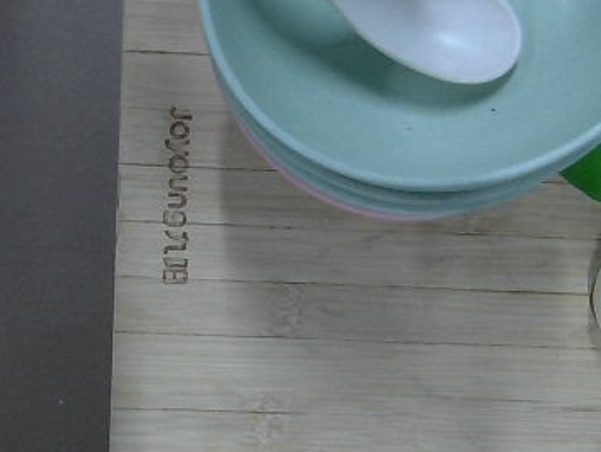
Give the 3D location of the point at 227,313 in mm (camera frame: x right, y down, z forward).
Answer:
(-30, 36, 315)

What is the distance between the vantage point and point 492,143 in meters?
0.247

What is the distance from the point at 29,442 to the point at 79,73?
156 millimetres

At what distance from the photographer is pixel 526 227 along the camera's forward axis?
0.325 m

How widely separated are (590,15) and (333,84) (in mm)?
82

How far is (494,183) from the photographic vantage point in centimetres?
21.1

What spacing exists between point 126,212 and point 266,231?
5.7 cm

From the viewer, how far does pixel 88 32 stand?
0.326 m

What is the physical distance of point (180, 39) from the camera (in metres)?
0.319

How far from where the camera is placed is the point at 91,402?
1.048ft

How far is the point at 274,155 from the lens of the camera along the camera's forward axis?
243 mm

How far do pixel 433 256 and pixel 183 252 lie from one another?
10.3 cm

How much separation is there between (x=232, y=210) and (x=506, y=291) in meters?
0.118

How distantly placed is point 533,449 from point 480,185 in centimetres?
15.8

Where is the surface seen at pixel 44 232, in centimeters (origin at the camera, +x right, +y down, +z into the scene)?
(-10.7, 0.3, 32.1)

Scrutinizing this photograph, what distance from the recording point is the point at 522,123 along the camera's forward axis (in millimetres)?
247

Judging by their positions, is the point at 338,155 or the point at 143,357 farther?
the point at 143,357

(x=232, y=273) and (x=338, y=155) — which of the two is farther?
(x=232, y=273)

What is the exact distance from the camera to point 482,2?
0.261m

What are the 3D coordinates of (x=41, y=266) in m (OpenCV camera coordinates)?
(-0.108, 0.017, 0.321)

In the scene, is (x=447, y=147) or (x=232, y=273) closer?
(x=447, y=147)
